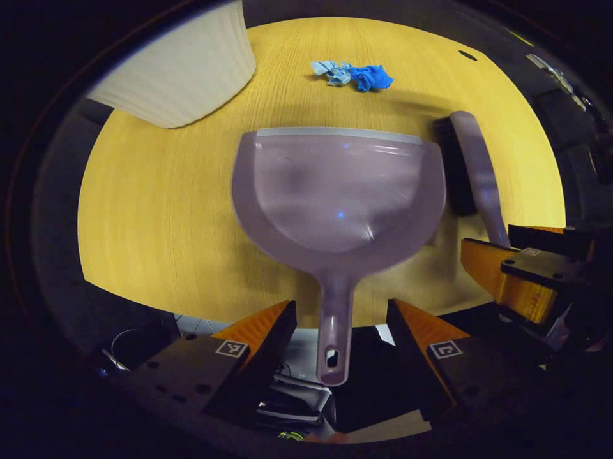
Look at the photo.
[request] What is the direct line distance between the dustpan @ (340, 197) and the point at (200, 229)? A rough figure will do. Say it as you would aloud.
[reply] one hundred fifty-nine millimetres
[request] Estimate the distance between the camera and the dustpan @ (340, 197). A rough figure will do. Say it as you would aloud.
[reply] one hundred ninety millimetres
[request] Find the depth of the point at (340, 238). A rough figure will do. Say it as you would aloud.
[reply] one hundred ninety-one millimetres
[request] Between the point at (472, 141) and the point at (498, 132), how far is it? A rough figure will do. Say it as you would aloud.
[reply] one hundred fifty-six millimetres
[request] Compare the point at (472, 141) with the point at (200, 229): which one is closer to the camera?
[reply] the point at (472, 141)
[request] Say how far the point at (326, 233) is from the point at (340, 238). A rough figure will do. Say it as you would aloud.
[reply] fifteen millimetres
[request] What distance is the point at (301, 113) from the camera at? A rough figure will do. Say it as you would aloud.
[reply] one hundred ninety-eight millimetres
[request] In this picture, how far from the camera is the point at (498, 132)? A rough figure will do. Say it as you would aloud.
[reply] one hundred seventy-six millimetres
